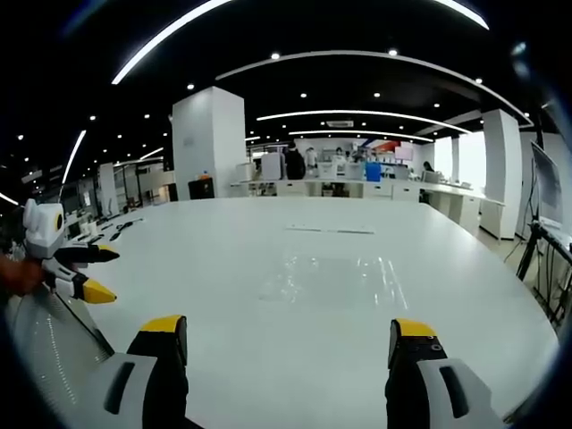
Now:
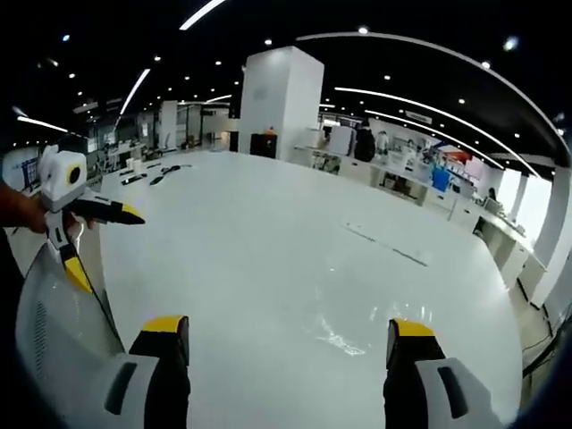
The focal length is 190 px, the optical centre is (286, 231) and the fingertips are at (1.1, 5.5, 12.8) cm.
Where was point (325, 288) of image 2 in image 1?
[289, 273]
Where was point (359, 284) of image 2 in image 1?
[318, 262]
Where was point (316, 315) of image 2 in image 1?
[289, 294]
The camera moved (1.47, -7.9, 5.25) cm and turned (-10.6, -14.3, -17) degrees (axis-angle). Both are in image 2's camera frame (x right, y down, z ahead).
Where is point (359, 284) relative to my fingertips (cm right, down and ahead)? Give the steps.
Same point in image 1: (318, 262)
Lens distortion: too large to triangulate
Depth by eye ≈ 35.0 cm
Right of the camera ≈ 14.7 cm
Down from the camera ≈ 10.7 cm
Offset = (right, down, depth) − fingertips = (14.7, 10.7, 35.0) − (1.1, 5.5, 12.8) = (13.6, 5.2, 22.2) cm
If I closed now, would that point be between the fingertips? no
